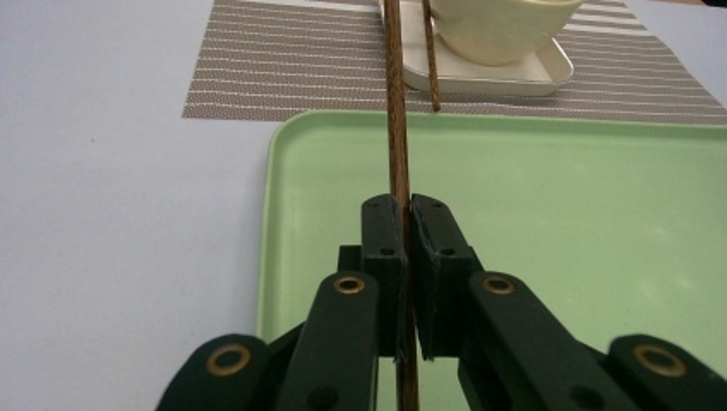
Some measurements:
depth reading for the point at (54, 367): 14.4 centimetres.
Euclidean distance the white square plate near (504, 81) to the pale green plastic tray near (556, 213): 10.9 centimetres.
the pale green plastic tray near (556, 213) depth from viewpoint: 22.4 centimetres.
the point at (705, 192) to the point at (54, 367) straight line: 38.0 centimetres.
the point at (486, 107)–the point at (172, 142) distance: 21.7 centimetres.
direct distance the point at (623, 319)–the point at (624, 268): 3.3 centimetres.
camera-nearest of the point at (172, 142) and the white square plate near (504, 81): The point at (172, 142).
